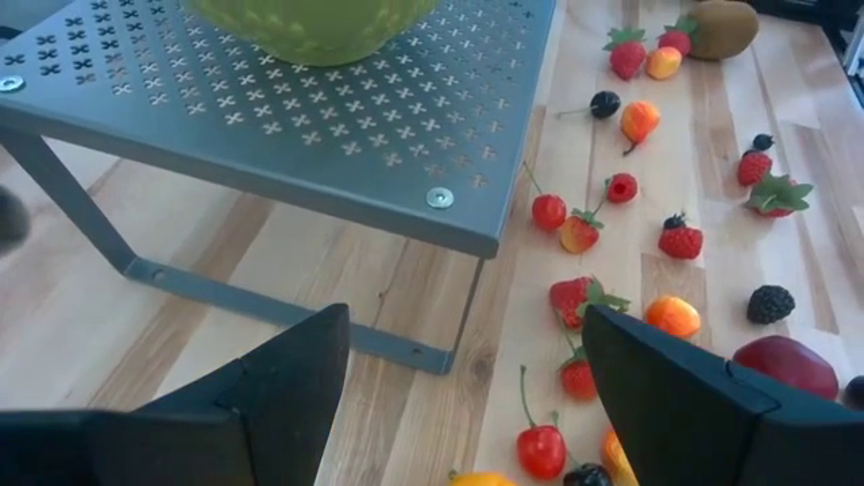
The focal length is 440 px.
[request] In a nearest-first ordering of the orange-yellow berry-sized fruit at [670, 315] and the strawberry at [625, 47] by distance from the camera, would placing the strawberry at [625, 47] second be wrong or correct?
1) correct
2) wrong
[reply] 1
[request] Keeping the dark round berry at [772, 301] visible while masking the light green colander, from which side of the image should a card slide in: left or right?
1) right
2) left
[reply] 2
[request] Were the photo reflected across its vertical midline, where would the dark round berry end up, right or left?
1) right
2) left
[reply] 2
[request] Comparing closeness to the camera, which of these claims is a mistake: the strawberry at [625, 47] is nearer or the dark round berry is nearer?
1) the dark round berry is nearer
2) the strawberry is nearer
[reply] 2
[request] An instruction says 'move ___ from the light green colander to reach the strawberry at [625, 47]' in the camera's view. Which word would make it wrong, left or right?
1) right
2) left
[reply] 2
